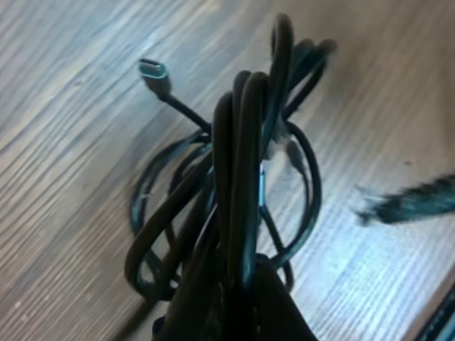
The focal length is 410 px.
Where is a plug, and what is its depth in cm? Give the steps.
Position in the image: (151, 68)
Endpoints: (148, 60), (166, 97)
Size in the image = √((166 - 148)² + (97 - 60)²) = 41 px
Real size ≈ 3.1 cm
Depth = focal length × real size / size in the image = 410 × 3.1 / 41 = 31.0 cm
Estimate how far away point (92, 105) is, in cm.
29.8
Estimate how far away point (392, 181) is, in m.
0.350
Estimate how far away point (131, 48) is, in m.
0.303
